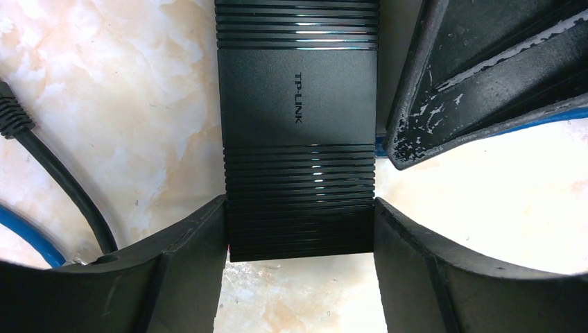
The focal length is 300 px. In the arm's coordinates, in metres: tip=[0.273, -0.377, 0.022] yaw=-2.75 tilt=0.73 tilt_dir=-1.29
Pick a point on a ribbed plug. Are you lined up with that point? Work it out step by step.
Ribbed plug: pixel (15, 119)
Going straight down, the gripper lands at: (298, 205)
Error right in the picture ~ -0.121 m
Error up in the picture ~ 0.042 m
Picture right, in the arm's axes = (cos(yaw), sin(yaw)) = (cos(-2.75), sin(-2.75)) = (-0.924, -0.382)
Picture up, in the arm's axes = (-sin(yaw), cos(yaw)) = (0.382, -0.924)
Move = error right * picture right + error up * picture up = -0.121 * (-0.924, -0.382) + 0.042 * (0.382, -0.924) = (0.128, 0.007) m
Goal = tip + move = (0.273, -0.377) + (0.128, 0.007) = (0.401, -0.370) m
Length of the move = sqrt(0.128**2 + 0.007**2) = 0.128 m
Lined up (within 0.02 m)? 0.128 >= 0.02, so no
